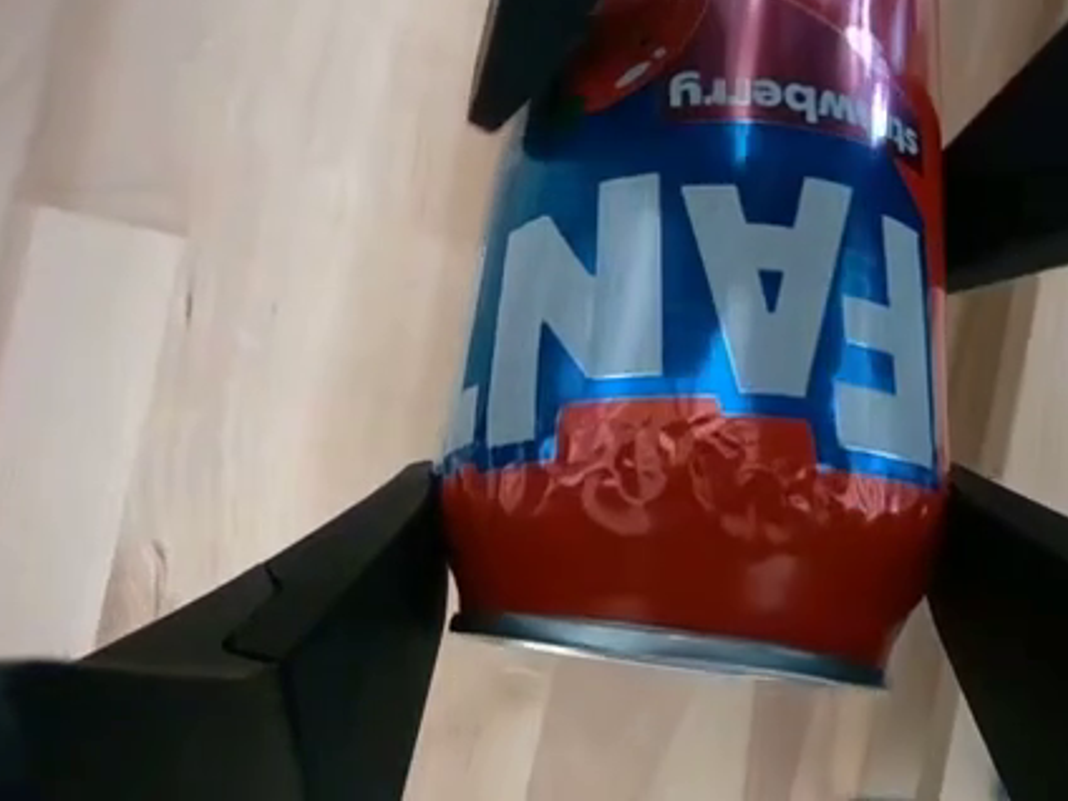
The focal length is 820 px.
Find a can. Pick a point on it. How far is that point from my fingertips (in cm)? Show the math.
Where the fingertips would meet: pixel (702, 492), depth ≈ 10.9 cm
Can: pixel (693, 462), depth ≈ 8.0 cm
Ahead = object depth - fingertip depth = 8.0 - 10.9 = -2.9 cm
Right of the fingertips ≈ -0.4 cm
Down from the fingertips ≈ -0.8 cm
Total distance = √(ahead² + right² + down²) = √((-2.9)² + (-0.4)² + (-0.8)²) = 3.0 cm
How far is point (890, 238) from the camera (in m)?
0.090
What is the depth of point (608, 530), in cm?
8.1
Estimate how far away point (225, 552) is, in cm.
24.8
